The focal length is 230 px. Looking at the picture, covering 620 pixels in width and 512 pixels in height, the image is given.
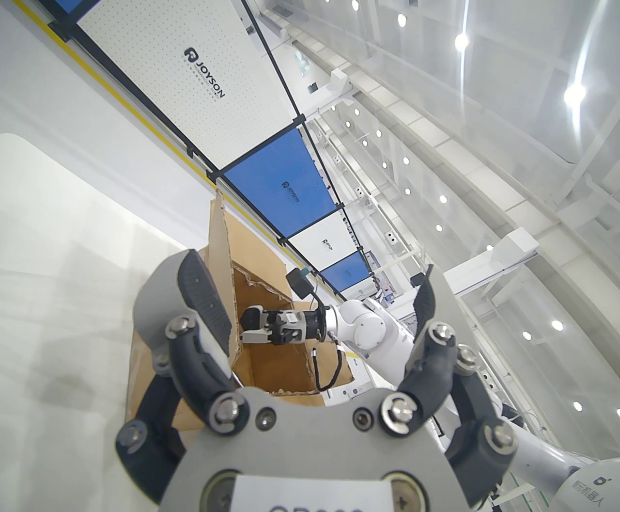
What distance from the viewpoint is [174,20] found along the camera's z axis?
1502mm

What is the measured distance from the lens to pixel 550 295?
15.190ft

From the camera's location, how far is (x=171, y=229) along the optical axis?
5.039 ft

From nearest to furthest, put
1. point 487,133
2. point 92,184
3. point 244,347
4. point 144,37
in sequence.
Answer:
point 244,347
point 92,184
point 144,37
point 487,133

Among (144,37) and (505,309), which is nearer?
(144,37)

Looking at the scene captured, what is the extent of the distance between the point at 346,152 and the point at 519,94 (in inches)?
195.84

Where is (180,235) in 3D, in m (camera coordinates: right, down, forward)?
(-0.937, -0.144, 1.582)

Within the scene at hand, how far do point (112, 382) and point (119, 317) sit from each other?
0.099 m

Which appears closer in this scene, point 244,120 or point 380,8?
point 244,120

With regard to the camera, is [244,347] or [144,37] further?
[144,37]

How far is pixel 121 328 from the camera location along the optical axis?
34.9 cm

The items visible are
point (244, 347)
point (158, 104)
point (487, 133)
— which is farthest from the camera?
point (487, 133)

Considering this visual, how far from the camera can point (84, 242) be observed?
0.355m

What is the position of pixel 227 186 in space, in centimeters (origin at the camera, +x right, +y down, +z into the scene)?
(-100.3, -80.4, 262.4)

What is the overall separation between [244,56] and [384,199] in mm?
6536

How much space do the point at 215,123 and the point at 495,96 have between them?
16.644ft

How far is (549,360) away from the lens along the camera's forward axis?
5.000 meters

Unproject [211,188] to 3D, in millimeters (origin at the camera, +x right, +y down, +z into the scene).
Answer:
(-1074, -703, 2368)

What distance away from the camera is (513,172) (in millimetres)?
4625

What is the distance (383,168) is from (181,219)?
7.454 m

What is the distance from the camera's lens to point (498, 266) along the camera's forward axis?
4.946 metres

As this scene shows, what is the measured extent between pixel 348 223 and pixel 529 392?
6.268 meters

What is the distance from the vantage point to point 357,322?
1.479 feet
